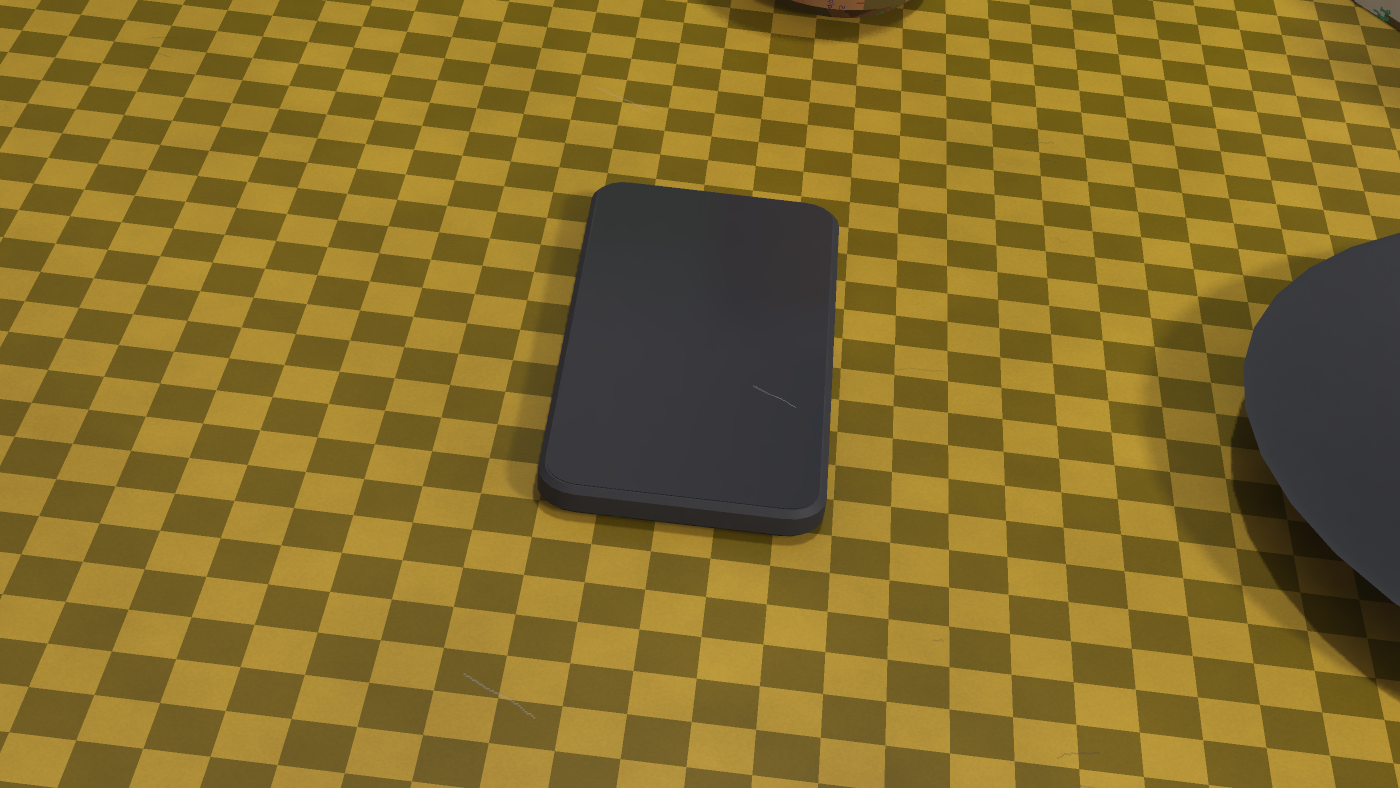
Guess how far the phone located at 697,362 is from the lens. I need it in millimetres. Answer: 661
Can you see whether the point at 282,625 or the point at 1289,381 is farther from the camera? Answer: point at 1289,381
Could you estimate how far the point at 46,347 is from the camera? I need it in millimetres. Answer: 654
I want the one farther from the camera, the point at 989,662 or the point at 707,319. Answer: point at 707,319
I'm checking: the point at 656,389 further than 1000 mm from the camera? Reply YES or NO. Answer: NO
